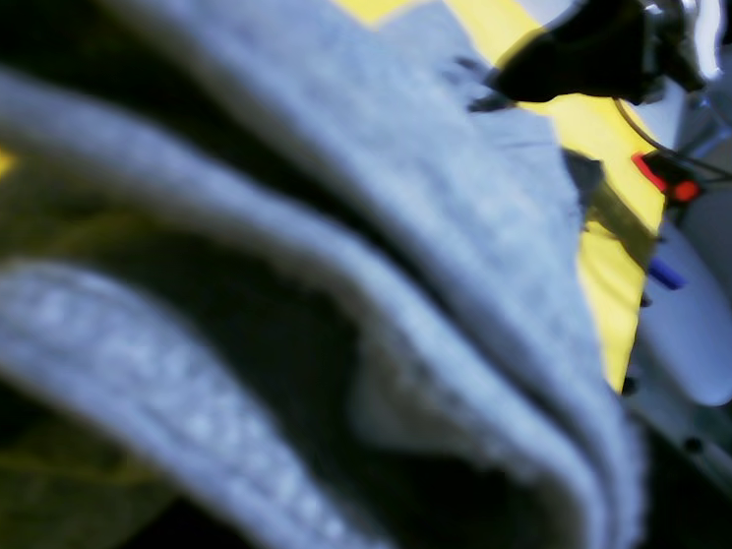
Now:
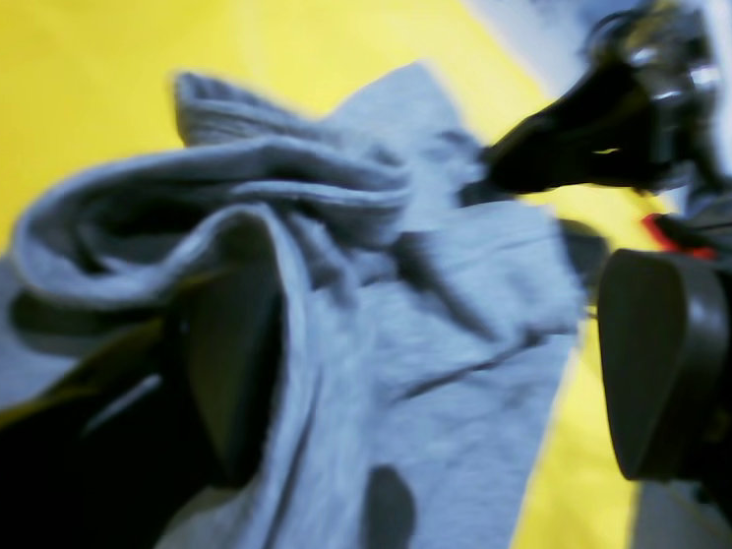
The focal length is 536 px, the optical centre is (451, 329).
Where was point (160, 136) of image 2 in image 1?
hidden
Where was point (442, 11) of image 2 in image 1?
out of view
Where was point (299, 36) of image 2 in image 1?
out of view
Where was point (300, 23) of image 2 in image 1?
out of view
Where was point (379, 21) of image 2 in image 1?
out of view
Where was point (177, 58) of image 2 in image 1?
out of view
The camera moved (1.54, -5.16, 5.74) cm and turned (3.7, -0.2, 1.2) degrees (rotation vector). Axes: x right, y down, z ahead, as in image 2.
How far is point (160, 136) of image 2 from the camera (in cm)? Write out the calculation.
Same point in image 1: hidden, so can't triangulate
Depth ~ 24.6 cm
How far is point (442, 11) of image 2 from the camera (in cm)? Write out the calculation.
Same point in image 1: out of view, so can't triangulate
Depth ~ 51.1 cm
